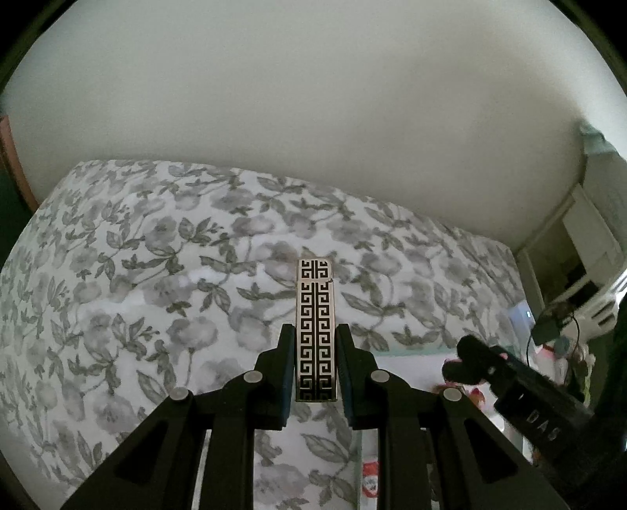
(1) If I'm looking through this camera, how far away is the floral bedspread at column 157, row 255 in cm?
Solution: 31.5
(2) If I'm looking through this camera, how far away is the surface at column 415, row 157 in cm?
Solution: 41.2
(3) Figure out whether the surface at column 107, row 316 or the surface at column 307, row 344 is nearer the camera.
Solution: surface at column 307, row 344
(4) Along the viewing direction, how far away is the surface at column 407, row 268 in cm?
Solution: 37.9
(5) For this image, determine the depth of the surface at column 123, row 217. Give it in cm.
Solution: 34.0
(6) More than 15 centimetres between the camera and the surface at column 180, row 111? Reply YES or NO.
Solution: YES.
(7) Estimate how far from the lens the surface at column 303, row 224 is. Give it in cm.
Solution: 39.2
